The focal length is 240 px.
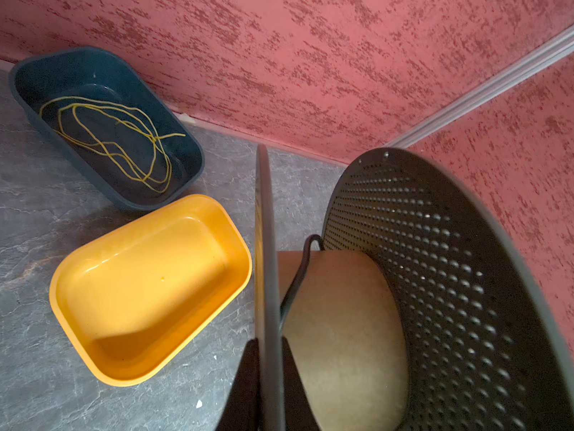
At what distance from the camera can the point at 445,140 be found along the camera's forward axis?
735 millimetres

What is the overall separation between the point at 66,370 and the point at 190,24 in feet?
1.522

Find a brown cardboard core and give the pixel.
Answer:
(341, 317)

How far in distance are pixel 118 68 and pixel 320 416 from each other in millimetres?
495

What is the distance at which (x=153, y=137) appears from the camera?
404 mm

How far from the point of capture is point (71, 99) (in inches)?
13.72

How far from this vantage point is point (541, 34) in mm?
547

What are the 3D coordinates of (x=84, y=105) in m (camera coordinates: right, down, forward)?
(-0.303, -0.153, 0.335)

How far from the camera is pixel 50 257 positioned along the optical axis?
0.287 metres

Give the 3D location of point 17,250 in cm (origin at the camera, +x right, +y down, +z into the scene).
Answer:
(-33.3, 4.0, 26.9)

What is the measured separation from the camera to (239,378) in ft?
0.238

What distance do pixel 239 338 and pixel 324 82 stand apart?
0.497m

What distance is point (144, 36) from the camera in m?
0.350

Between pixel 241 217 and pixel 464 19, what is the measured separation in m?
0.531

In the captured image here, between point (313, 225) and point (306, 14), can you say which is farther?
point (313, 225)

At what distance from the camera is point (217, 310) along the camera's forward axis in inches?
13.50

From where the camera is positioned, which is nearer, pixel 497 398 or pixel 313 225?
pixel 497 398

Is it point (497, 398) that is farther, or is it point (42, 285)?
point (42, 285)
